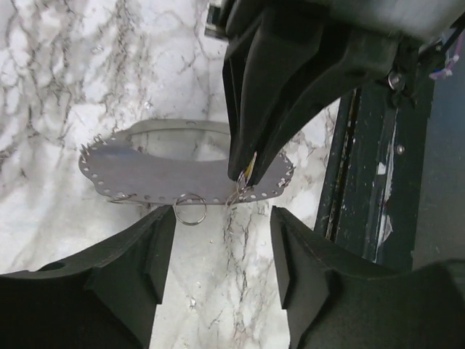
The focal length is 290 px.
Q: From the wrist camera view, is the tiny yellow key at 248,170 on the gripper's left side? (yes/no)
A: no
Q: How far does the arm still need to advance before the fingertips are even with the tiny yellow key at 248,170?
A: 0.042 m
